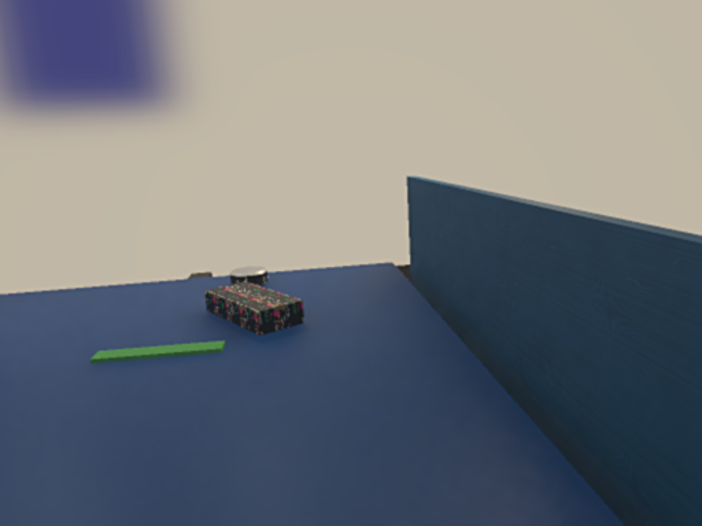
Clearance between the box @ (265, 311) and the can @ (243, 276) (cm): 10
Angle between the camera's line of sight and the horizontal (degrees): 12
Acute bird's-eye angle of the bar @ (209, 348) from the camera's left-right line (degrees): 4
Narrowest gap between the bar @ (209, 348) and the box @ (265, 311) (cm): 6
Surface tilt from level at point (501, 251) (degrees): 90
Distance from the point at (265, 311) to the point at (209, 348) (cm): 11
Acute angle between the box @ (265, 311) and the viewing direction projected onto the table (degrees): 37
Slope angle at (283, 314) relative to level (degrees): 89
